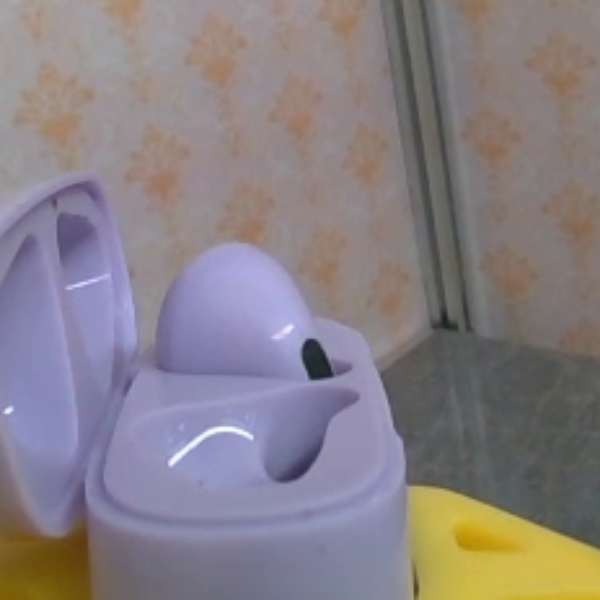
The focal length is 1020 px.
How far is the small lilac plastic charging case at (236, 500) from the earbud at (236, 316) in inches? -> about 0.8 inches
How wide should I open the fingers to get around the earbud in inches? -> about 0.5 inches
